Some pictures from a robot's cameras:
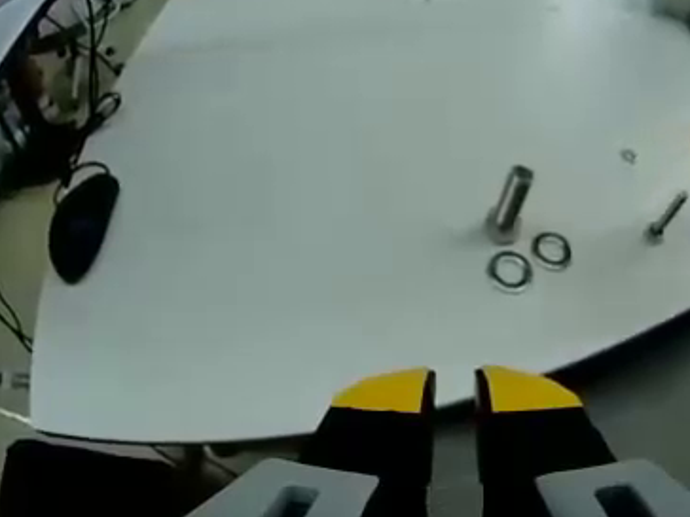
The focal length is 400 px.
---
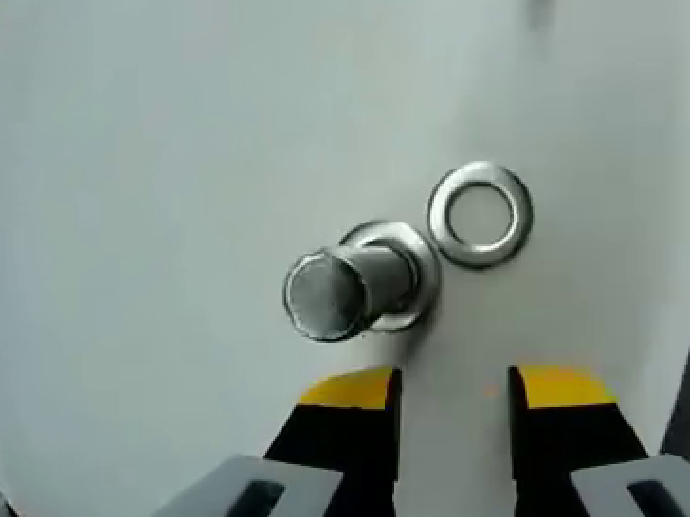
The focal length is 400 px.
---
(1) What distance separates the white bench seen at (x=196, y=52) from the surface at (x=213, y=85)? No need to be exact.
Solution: 26 millimeters
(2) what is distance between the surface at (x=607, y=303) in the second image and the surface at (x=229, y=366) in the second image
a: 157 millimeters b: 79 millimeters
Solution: a
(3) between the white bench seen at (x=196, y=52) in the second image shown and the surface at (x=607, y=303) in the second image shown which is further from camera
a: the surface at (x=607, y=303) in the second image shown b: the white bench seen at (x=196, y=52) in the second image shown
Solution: b
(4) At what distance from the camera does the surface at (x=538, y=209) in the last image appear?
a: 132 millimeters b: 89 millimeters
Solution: a
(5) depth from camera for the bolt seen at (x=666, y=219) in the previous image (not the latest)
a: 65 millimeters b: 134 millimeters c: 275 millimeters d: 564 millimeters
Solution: c
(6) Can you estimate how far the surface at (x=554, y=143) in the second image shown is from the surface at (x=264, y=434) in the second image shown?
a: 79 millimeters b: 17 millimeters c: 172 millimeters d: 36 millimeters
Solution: c
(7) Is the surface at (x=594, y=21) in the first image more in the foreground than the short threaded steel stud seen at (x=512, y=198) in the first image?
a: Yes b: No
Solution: b
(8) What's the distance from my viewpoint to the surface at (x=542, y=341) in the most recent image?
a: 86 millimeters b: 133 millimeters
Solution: b
